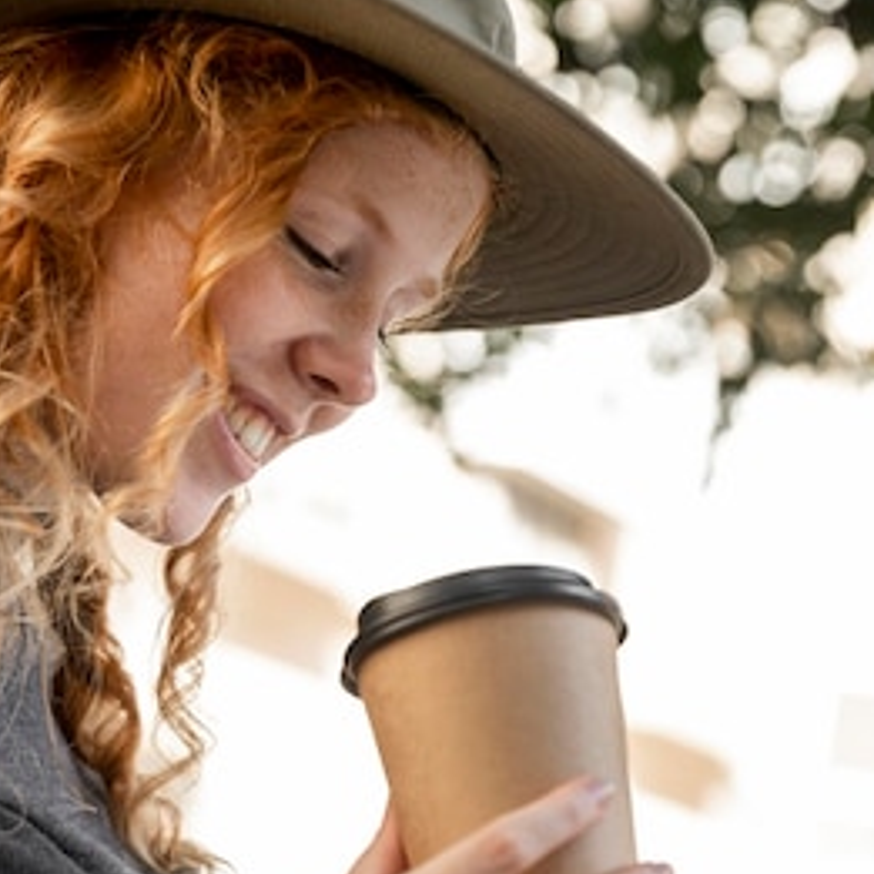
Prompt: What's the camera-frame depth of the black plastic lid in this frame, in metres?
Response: About 1.57 m.

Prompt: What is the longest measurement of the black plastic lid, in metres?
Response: About 0.09 m.

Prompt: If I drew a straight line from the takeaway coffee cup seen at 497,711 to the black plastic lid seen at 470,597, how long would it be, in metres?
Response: About 0.04 m.

